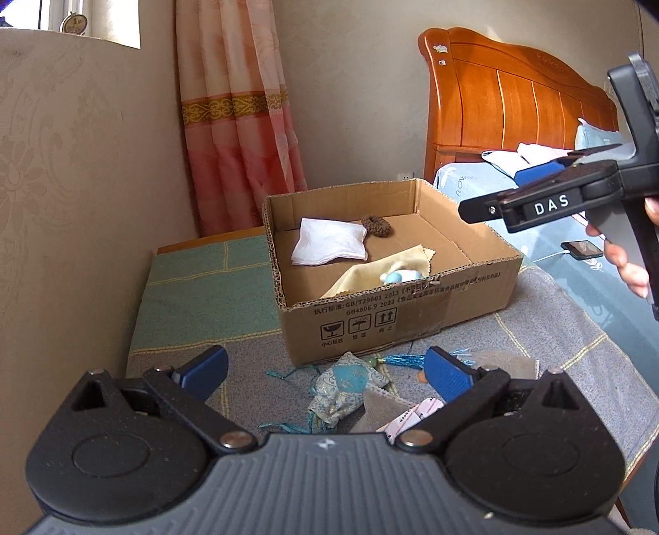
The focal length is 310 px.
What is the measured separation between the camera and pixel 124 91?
0.325 m

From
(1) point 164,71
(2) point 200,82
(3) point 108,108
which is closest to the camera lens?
(3) point 108,108

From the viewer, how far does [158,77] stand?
1.551 feet

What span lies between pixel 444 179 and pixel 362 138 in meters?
0.384

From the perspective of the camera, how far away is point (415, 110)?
45.96 inches

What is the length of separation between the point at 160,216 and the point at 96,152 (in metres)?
0.248

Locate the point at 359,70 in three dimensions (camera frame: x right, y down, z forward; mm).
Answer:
(135, -827, 1026)

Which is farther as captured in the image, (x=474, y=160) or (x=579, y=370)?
(x=474, y=160)

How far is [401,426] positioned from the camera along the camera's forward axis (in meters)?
0.198

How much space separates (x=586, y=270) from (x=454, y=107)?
2.690 ft

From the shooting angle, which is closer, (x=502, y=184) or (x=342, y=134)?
(x=502, y=184)

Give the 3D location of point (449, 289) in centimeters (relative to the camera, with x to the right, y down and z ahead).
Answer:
(11.2, 1.2, 26.2)

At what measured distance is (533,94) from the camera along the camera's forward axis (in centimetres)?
104.5

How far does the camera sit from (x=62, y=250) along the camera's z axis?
0.666 feet

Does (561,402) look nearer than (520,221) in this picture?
Yes

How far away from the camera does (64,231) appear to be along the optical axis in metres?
0.207

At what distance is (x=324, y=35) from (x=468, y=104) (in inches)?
25.25

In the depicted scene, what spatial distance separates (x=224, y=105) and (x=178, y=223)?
330 mm

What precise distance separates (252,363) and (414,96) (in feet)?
4.238

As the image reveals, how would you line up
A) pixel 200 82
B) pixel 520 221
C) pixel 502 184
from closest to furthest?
pixel 520 221, pixel 200 82, pixel 502 184

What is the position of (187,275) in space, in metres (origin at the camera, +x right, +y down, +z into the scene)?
(-0.191, -0.002, 0.393)

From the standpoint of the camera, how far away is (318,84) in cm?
103.1

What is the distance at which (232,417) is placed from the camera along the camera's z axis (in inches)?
9.19
